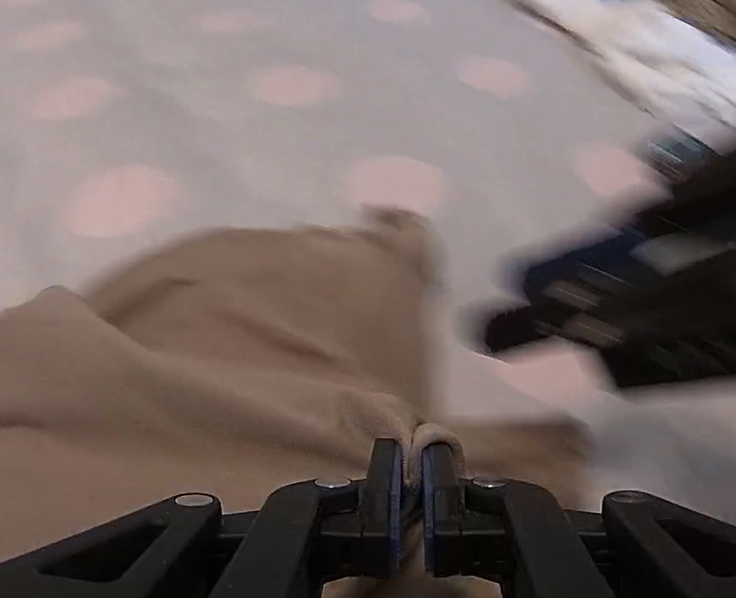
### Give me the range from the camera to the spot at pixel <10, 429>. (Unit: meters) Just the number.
0.271

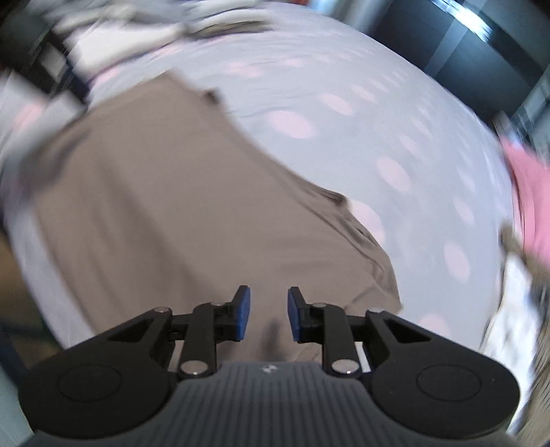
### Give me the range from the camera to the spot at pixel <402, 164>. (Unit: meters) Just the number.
0.409

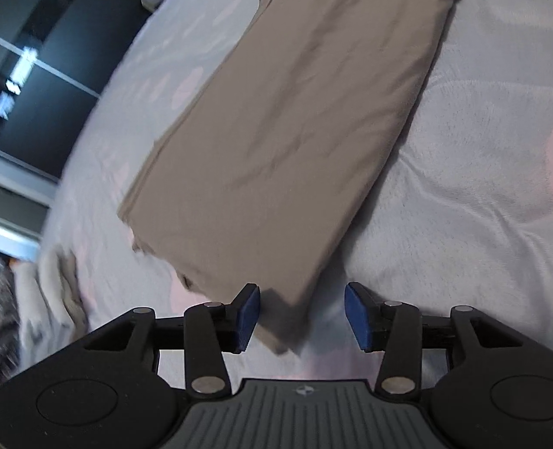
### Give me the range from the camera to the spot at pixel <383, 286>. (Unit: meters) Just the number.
0.142

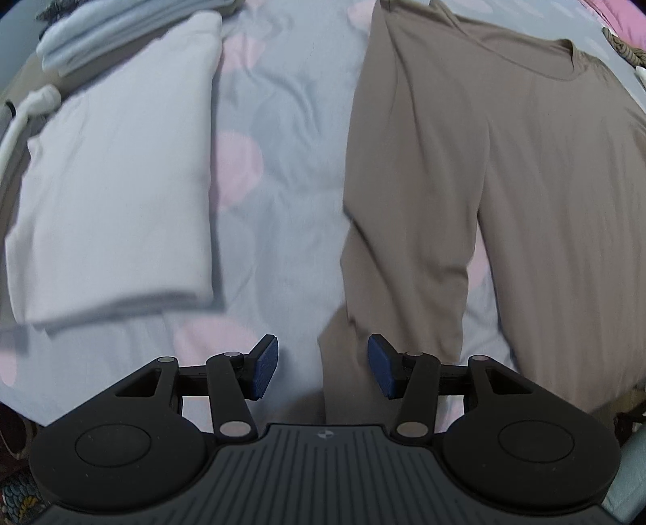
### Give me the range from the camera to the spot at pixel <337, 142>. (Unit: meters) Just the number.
0.221

